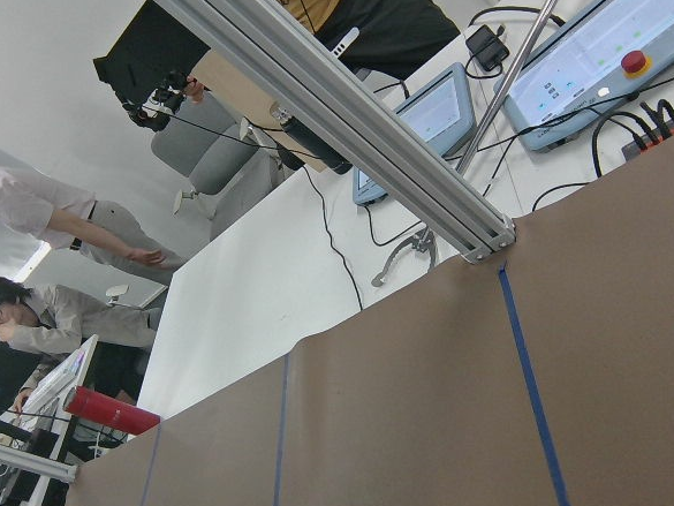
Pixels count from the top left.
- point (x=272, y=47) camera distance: 18.1 inches.
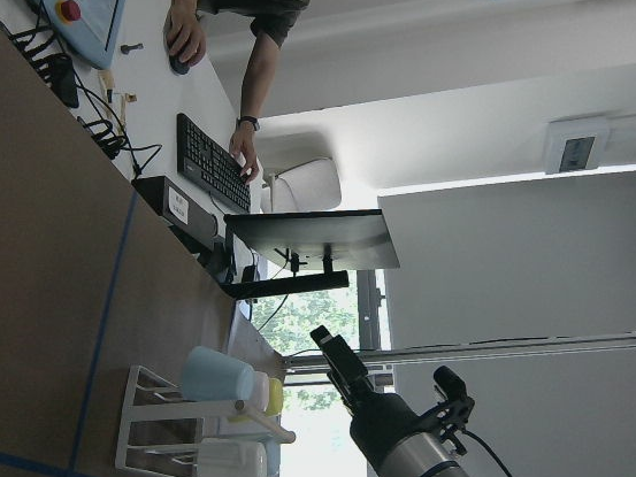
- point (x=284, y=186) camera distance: 103.3 inches.
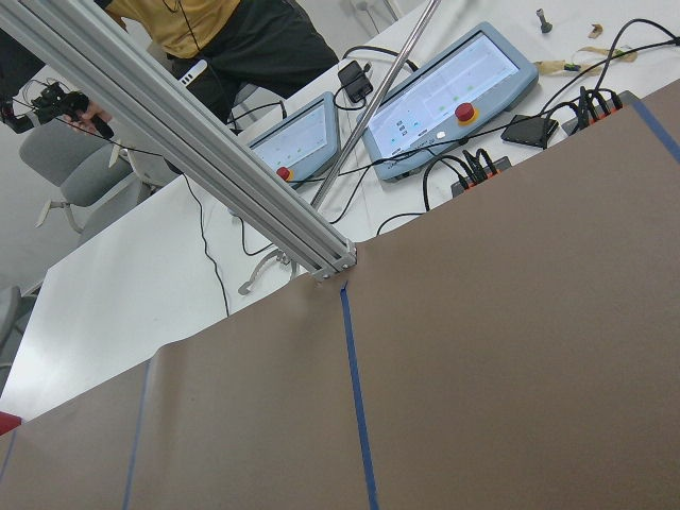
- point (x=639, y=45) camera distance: 27.8 inches.
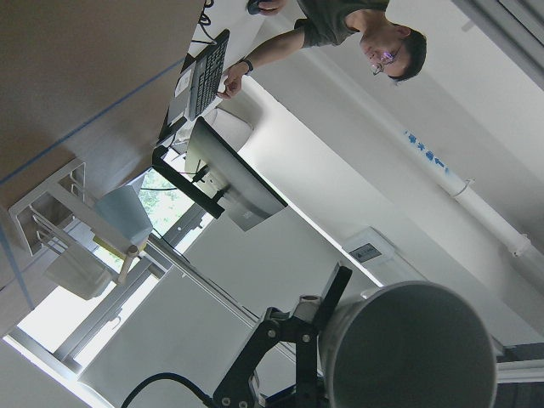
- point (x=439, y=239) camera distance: 96.2 inches.
